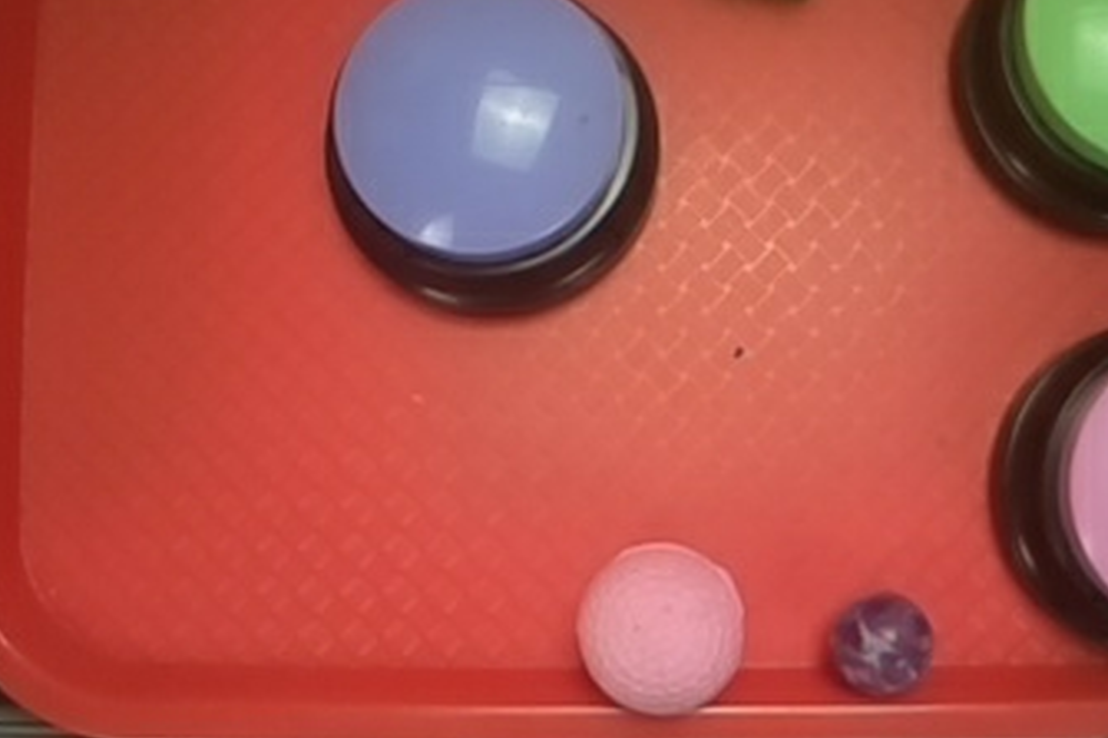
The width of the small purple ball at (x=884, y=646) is 0.026 m.
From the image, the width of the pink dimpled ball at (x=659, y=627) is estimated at 0.041 m.
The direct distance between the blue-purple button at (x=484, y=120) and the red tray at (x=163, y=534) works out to 0.136 m.
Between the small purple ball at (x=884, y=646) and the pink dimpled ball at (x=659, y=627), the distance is 0.057 m.
